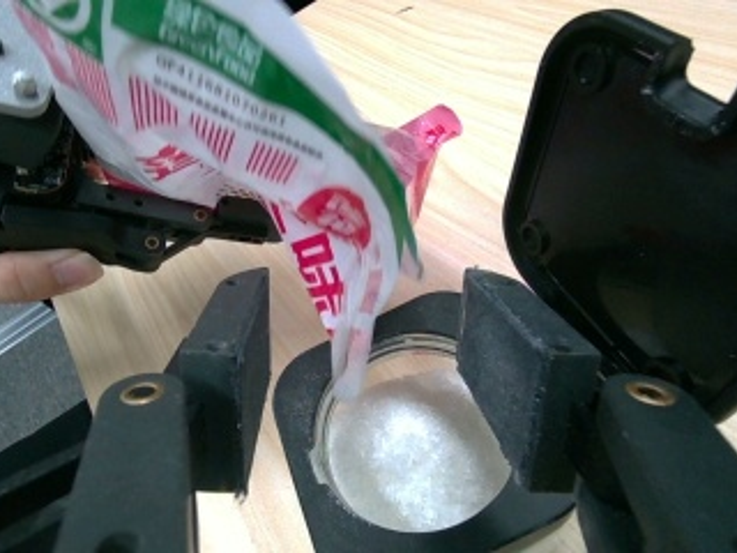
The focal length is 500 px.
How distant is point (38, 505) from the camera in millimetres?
58

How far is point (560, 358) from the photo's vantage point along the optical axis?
7.3cm

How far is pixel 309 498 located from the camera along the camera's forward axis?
134 mm

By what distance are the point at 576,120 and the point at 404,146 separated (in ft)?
0.344

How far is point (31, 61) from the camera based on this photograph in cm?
12.1

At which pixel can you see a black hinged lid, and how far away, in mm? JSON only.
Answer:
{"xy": [666, 197], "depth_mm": 101}

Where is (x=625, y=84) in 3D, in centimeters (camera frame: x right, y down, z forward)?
(4.9, -3.7, 10.1)

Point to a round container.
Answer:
(413,443)

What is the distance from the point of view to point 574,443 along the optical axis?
76 millimetres

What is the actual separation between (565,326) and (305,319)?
8.04 inches

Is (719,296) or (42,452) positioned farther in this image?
(42,452)

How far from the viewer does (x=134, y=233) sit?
179 mm

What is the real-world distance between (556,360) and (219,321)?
0.167ft

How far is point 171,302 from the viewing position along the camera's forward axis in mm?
303

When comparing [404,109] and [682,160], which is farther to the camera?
[404,109]

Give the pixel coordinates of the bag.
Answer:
(298, 173)

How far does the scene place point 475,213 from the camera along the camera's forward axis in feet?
0.962

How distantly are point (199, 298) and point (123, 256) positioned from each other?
12.3 cm

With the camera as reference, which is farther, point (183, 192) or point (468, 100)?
point (468, 100)

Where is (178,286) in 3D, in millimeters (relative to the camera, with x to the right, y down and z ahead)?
(-122, 7, 310)
